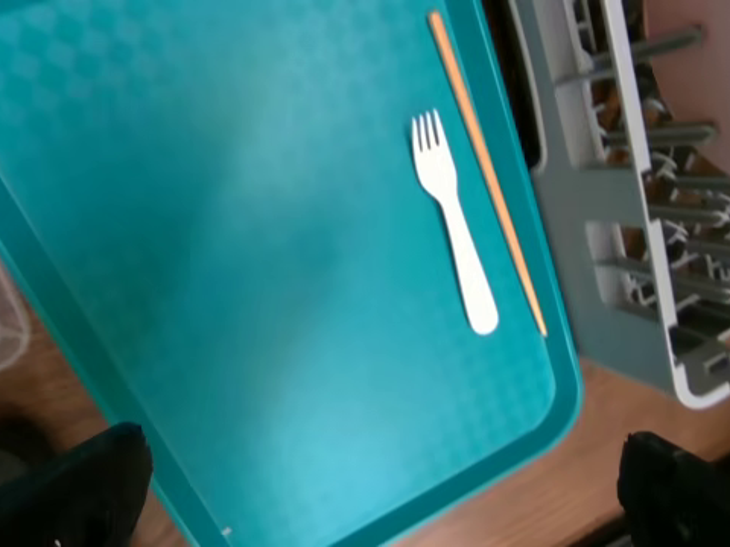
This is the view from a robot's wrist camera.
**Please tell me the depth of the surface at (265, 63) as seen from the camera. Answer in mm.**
approximately 287mm

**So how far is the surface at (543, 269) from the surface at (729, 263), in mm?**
approximately 168mm

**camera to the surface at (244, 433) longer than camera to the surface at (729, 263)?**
no

